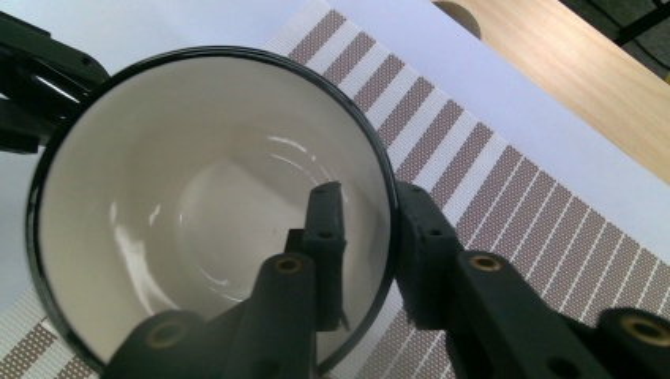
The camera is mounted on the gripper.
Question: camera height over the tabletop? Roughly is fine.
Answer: 184 mm.

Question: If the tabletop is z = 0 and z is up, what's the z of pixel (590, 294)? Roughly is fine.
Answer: 0 mm.

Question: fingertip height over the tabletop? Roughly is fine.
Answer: 75 mm.

